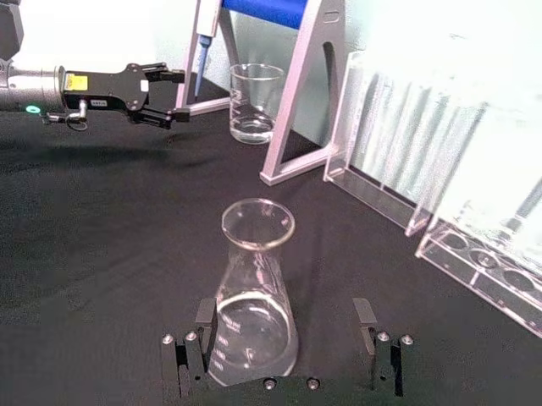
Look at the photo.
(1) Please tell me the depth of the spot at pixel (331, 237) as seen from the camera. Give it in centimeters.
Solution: around 41.3 cm
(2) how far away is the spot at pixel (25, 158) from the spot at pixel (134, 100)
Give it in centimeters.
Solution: around 22.8 cm
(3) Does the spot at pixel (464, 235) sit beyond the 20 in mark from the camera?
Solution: no
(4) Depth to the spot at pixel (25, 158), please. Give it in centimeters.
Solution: around 50.1 cm
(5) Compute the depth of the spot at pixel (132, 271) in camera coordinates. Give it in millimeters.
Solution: around 350 mm
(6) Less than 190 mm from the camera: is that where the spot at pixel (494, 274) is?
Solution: no
